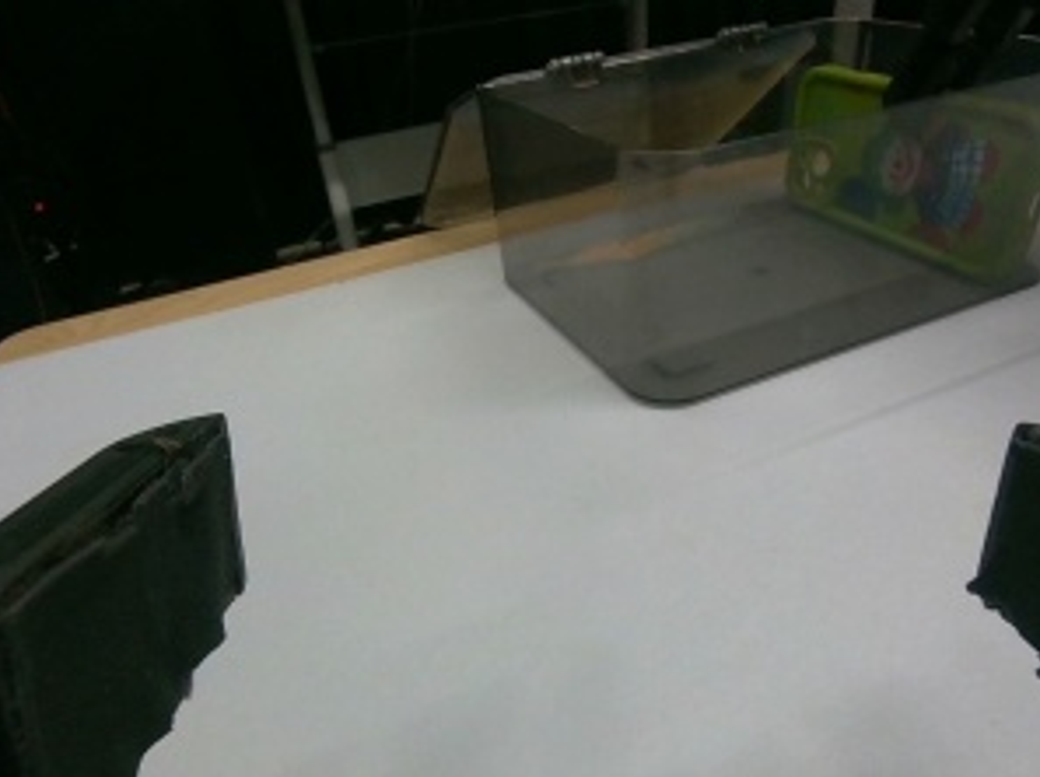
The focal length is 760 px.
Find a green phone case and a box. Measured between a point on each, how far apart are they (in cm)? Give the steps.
Green phone case: pixel (929, 173), depth ≈ 29.0 cm
Box: pixel (754, 218), depth ≈ 26.5 cm
Gap across the image ≈ 7.8 cm
Depth gap = 29.0 − 26.5 = 2.5 cm
Distance = √(gap across the image² + depth gap²) = √(7.8² + 2.5²) = 8.2 cm
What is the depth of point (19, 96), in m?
1.670
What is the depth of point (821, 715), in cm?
18.5
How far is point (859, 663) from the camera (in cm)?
19.6
